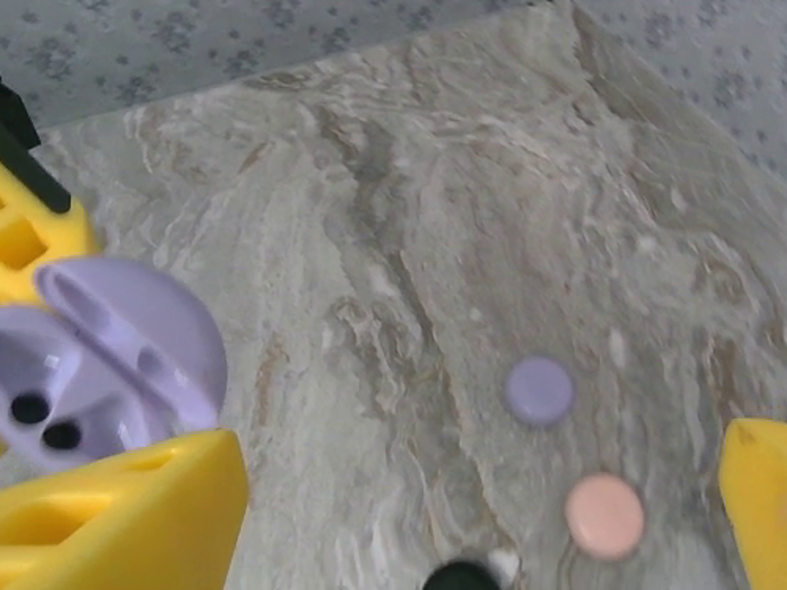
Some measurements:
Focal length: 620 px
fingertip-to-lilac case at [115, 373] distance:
7.4 cm
